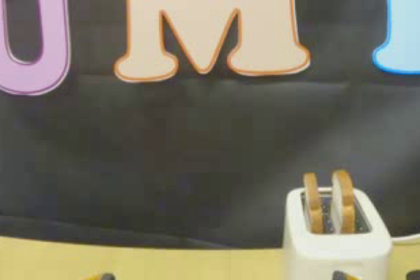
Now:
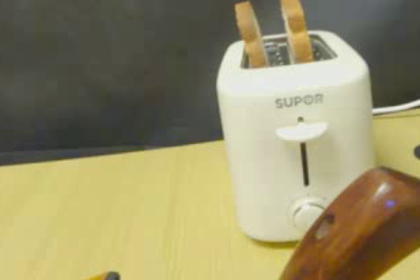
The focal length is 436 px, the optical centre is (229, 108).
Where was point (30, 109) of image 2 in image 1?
[93, 195]
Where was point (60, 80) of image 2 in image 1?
[126, 178]
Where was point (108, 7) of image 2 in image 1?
[179, 127]
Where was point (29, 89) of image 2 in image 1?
[95, 179]
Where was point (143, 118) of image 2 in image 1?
[191, 219]
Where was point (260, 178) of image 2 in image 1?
out of view
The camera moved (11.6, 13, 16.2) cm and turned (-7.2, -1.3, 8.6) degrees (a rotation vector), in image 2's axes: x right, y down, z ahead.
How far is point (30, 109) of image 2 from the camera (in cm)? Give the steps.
In image 1: (93, 195)
Lens distortion: too large to triangulate
Estimated depth ≈ 70.9 cm
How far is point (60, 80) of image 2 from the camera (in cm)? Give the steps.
In image 1: (126, 178)
Lens distortion: too large to triangulate
Estimated depth ≈ 69.3 cm
